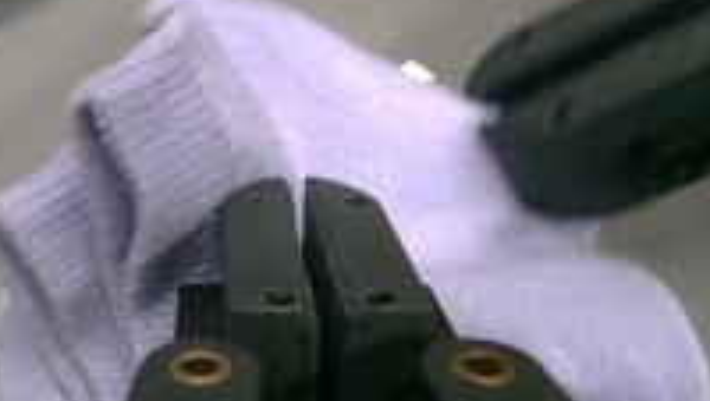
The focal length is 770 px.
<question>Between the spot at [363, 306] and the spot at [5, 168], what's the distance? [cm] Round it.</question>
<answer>Roughly 8 centimetres.</answer>
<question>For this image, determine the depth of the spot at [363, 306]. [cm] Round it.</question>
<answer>The depth is 6 centimetres.</answer>
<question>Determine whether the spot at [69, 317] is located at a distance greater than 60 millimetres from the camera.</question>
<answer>Yes.</answer>
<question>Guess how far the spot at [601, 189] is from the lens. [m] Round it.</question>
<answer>Roughly 0.12 metres.</answer>
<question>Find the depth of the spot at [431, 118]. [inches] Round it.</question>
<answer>I'd estimate 5 inches.</answer>
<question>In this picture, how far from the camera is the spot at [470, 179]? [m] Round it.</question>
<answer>The depth is 0.11 metres.</answer>
